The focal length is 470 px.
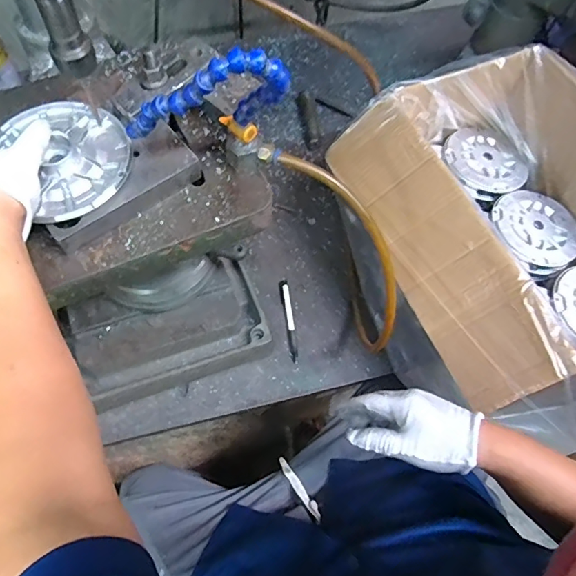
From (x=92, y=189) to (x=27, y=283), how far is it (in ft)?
0.442

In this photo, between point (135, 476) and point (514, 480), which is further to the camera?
point (135, 476)

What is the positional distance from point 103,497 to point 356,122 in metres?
0.610

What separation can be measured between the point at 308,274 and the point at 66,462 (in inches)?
22.19

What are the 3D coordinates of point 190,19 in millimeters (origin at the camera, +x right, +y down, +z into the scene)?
(-236, -634, 1156)

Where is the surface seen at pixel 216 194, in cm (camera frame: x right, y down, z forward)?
(-7.0, -9.1, 46.4)

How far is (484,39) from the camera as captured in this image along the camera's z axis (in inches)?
35.04

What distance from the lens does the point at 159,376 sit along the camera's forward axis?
0.639 metres

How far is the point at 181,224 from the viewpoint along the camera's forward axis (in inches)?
17.59

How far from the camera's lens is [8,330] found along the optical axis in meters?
0.292

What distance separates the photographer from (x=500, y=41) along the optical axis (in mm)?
877

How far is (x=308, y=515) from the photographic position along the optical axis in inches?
22.03

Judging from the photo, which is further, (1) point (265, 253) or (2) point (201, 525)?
(1) point (265, 253)

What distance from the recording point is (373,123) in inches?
27.51

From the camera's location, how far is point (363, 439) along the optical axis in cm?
46.8

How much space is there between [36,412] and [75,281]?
0.170 metres

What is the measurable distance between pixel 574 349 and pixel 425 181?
0.882 ft

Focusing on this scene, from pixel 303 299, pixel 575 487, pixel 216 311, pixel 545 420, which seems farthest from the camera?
pixel 303 299

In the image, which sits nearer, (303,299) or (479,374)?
(479,374)

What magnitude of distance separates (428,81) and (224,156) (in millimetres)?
374

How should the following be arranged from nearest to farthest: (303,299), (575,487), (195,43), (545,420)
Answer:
(575,487)
(195,43)
(545,420)
(303,299)

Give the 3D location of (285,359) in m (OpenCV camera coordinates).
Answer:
(-0.004, 0.110, 0.721)

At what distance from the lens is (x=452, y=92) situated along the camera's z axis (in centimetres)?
74.0
